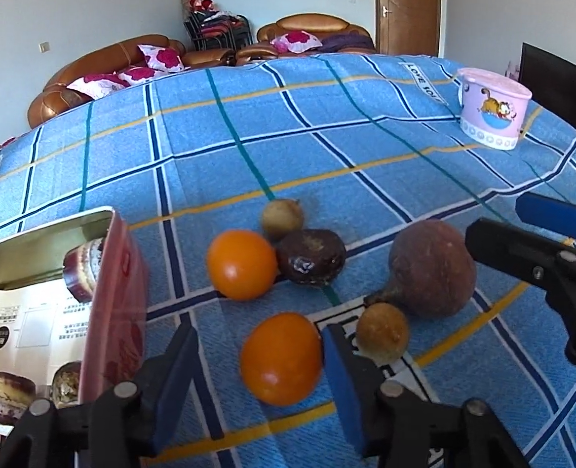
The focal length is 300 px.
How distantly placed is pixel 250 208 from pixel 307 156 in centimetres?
8.3

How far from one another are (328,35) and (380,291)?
3.588m

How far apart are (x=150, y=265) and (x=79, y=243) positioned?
48 mm

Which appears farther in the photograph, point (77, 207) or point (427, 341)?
point (77, 207)

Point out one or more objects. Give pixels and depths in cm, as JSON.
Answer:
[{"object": "blue checked cloth", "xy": [317, 125], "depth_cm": 30.2}, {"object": "open pink tin", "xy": [114, 313], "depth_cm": 11.0}, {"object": "large brownish pomegranate", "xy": [433, 268], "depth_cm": 12.0}, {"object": "dark wrinkled fruit", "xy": [310, 257], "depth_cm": 14.9}]

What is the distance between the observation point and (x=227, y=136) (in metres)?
0.276

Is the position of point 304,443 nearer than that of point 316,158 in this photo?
Yes

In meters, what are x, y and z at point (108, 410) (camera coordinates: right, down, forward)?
(-0.043, 0.043, 0.054)

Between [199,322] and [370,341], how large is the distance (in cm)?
8.4

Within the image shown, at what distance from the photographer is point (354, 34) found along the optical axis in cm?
284.3

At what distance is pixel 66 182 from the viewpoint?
0.781 feet

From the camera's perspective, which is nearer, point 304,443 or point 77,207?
point 304,443

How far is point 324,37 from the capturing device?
2889 millimetres

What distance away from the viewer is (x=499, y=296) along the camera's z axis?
14.6 centimetres

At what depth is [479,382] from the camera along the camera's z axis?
11.3 centimetres

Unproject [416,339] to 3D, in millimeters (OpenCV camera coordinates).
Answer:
(65, 51, 134)

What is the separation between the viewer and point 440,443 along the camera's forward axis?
0.185 feet

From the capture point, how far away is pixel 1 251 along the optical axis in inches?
5.39
